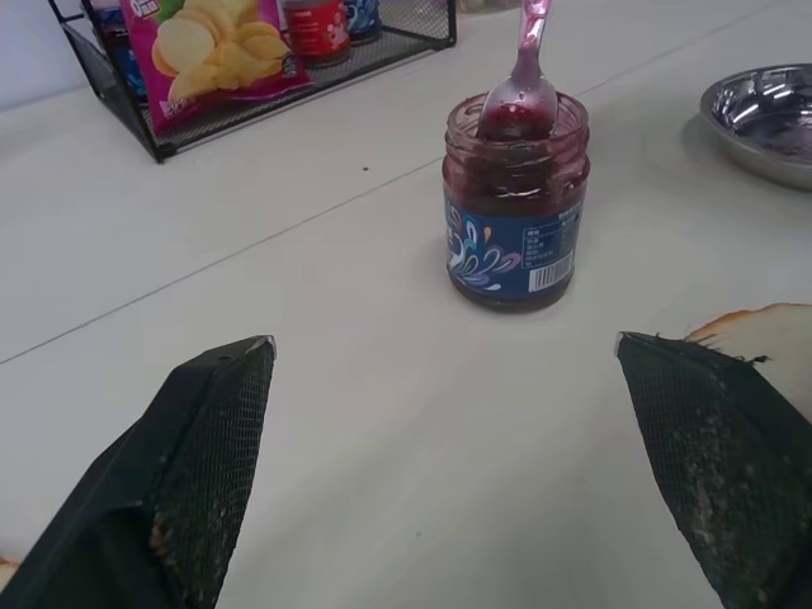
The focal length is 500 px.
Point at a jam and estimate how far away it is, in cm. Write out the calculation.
Position in the image: (517, 204)
Edges: (446, 203), (583, 201)
Size in the image = sqrt((583 - 446)^2 + (203 - 201)^2) = 137 px
True size ≈ 5.3 cm
Depth = focal length * true size / size in the image = 500 * 5.3 / 137 = 19.3 cm
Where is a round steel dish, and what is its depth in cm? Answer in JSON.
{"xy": [764, 117], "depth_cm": 31.0}
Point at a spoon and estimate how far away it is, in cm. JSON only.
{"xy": [523, 79], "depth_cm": 17.9}
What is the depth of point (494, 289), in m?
0.210
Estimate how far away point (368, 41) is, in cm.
50.4
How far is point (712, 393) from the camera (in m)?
0.073
